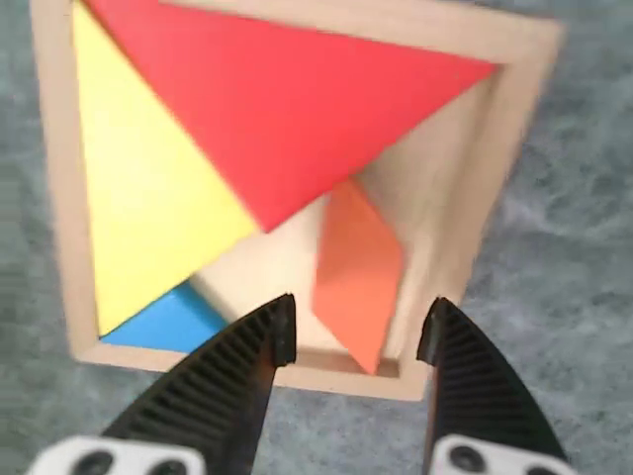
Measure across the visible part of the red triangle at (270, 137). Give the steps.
Real span ≈ 4.9 cm
Endpoints: (256, 218), (291, 28)
Span in pixels = √((291 − 256)² + (218 − 28)²) = 193 px
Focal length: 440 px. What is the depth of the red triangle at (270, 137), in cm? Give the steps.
Distance from the camera = focal length × real span ÷ span in pixels = 440 × 4.9 ÷ 193 = 11.2 cm
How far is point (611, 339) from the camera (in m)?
0.154
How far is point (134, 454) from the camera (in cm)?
7.2
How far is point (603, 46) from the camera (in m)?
0.111
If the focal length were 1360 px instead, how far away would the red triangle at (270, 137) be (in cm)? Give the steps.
Distance from the camera = focal length × real span ÷ span in pixels = 1360 × 4.9 ÷ 193 = 34.5 cm
